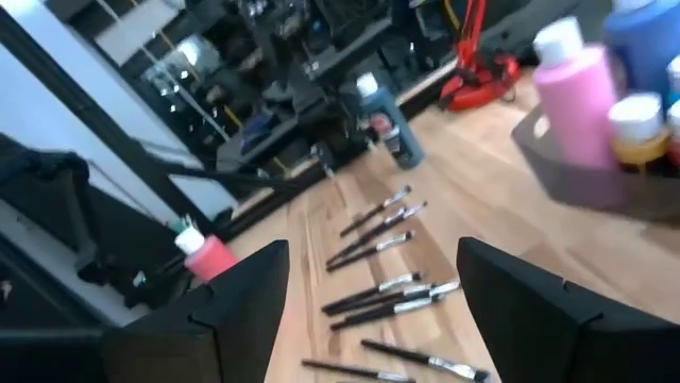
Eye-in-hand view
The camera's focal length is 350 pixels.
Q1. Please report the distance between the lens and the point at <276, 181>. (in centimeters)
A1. 78.1

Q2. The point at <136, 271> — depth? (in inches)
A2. 34.8

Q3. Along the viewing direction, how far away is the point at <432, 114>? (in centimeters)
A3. 70.6

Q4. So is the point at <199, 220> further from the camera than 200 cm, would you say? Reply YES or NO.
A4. NO

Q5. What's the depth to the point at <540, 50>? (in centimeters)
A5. 27.5

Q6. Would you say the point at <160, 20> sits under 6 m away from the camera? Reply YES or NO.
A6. YES

